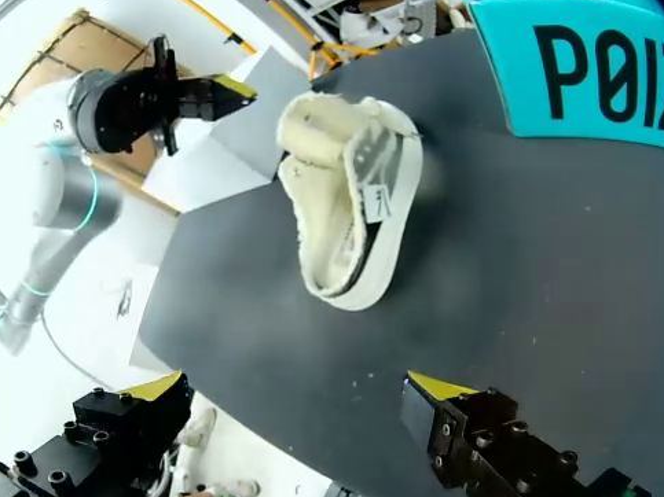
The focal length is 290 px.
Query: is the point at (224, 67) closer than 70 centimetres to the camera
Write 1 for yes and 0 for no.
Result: 0
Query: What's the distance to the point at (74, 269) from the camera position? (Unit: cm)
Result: 102.8 centimetres
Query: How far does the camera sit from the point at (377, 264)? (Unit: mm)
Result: 257 millimetres
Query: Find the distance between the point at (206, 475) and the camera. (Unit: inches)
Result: 45.5 inches
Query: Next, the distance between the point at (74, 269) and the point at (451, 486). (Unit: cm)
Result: 163.2 centimetres
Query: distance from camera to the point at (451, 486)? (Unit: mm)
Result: 56 millimetres
